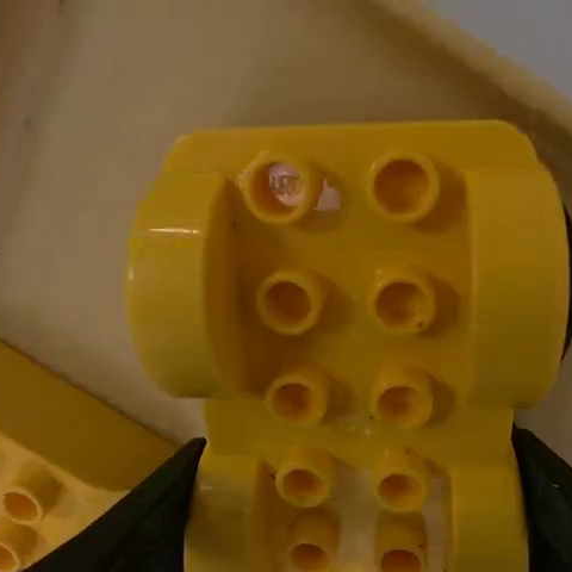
**If you scatter-plot the objects' pixel coordinates on matplotlib's default y-up axes without inverting them, which of the yellow car at (347, 275) or the yellow brick at (54, 448) is plotted higher?**
The yellow brick.

**To shrink the gap between the yellow brick at (54, 448) and the yellow car at (347, 275), which way in the picture should the yellow brick at (54, 448) be slid, left or right?**
Right.

**In a left-right flipped copy of this picture, which side would the yellow car at (347, 275) be on relative to the yellow brick at (54, 448), left or right?**
Left.

